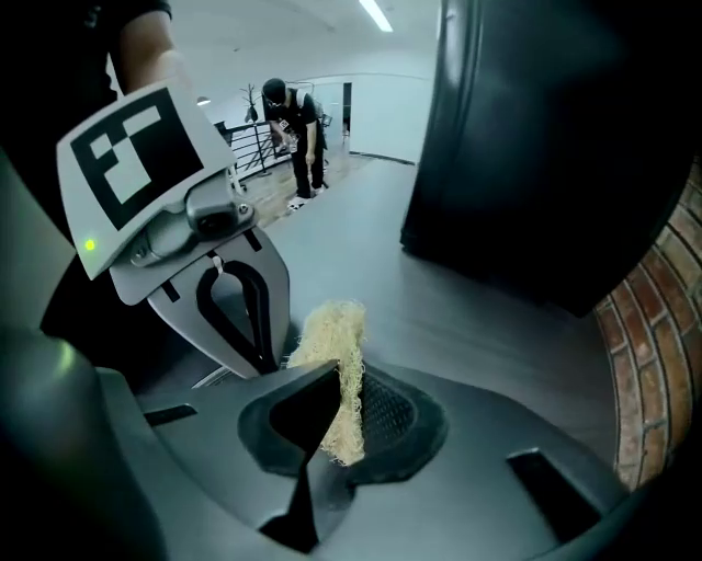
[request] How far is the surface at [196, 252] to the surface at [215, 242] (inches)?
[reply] 0.5
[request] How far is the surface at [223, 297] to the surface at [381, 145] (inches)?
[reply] 157.9
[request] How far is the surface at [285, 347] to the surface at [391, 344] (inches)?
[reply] 4.3
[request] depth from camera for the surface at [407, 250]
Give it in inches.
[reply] 10.5
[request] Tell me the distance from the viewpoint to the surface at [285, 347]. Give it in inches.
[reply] 6.2
